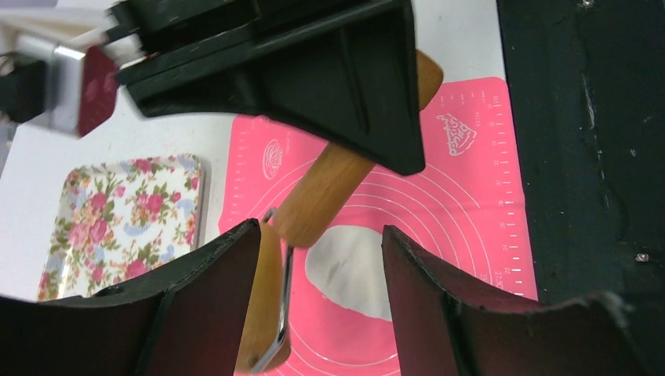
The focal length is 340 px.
To line the gripper up with the dough, it needs to move 18 millimeters to the right.
I need to move sideways to line up with the rolling pin located at column 308, row 211, and the move is 6 millimeters to the left.
For the fingertips to be even with the rolling pin located at column 308, row 211, the arm must advance 21 millimeters.
The remaining forward travel before the fingers are even with the dough is 62 millimeters.
